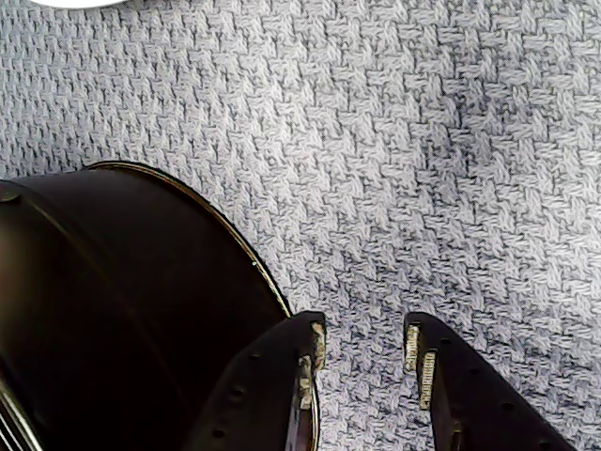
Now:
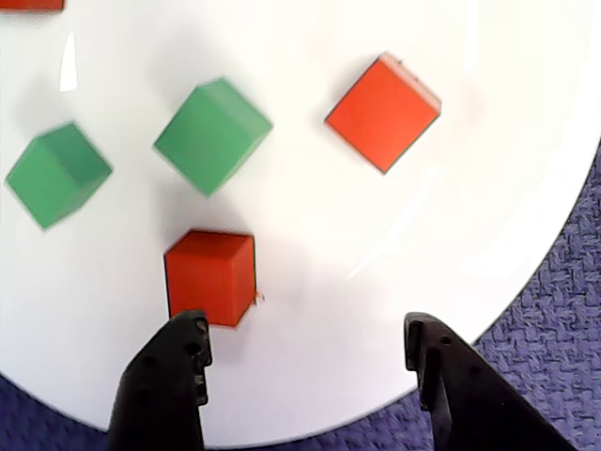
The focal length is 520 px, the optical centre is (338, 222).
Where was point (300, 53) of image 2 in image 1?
out of view
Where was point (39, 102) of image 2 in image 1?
out of view
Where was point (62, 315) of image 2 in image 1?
out of view
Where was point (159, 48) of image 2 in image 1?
out of view
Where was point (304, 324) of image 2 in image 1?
out of view
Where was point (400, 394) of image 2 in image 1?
out of view
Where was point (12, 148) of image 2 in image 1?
out of view
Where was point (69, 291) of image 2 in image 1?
out of view
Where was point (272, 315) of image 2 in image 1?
out of view
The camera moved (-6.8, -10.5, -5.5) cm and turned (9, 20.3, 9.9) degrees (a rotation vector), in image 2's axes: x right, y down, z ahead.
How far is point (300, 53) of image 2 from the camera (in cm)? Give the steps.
Match in image 1: out of view, so can't triangulate
Depth ≈ 13.8 cm
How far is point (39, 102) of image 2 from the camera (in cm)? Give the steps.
Match in image 1: out of view, so can't triangulate
Depth ≈ 15.9 cm
